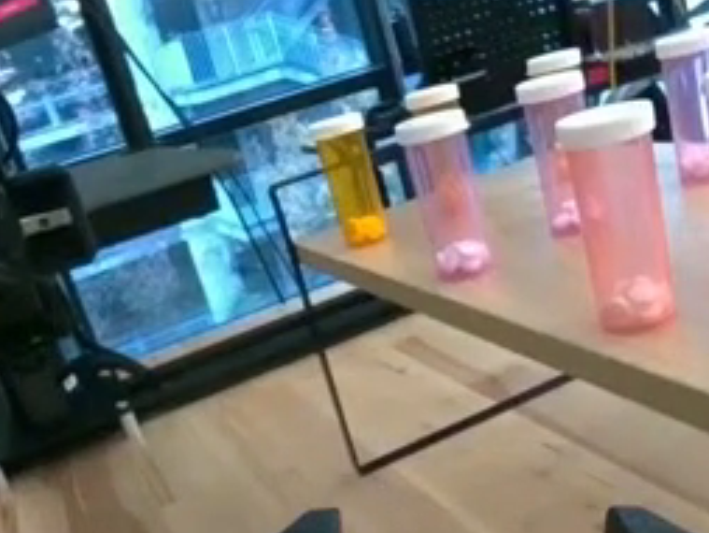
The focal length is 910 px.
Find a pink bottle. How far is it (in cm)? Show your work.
Location: (603, 136)
Edges: (604, 107), (629, 333)
Size in pixels = sqrt((629 - 604)**2 + (333 - 107)**2) = 227 px
Real size ~ 6.4 cm
Distance from the camera = focal length * real size / size in pixels = 910 * 6.4 / 227 = 25.7 cm
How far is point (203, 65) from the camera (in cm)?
231.5
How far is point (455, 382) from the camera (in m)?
0.645
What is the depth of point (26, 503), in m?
0.645
